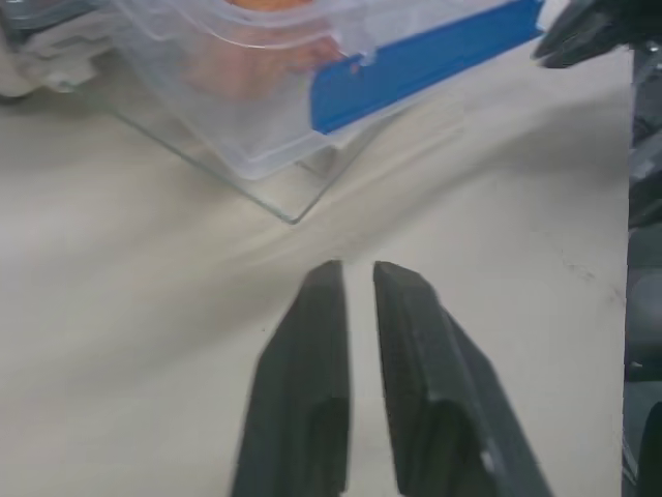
From this vantage point, how far off is point 615,187 in mm? 235 mm
Find how much deeper point 318,189 is than point 386,322 in this image. I need it in mm. 124 mm
Please report the distance between the lens and point 528,162. I need it in mm. 235 mm
is point 435,319 further away than 100 mm from cam
Reply YES or NO. NO
What is the direct line distance between point 340,240 and point 435,319 in mm? 118 mm
Which of the two, point 340,240 or point 495,112, is further from the camera? Point 495,112
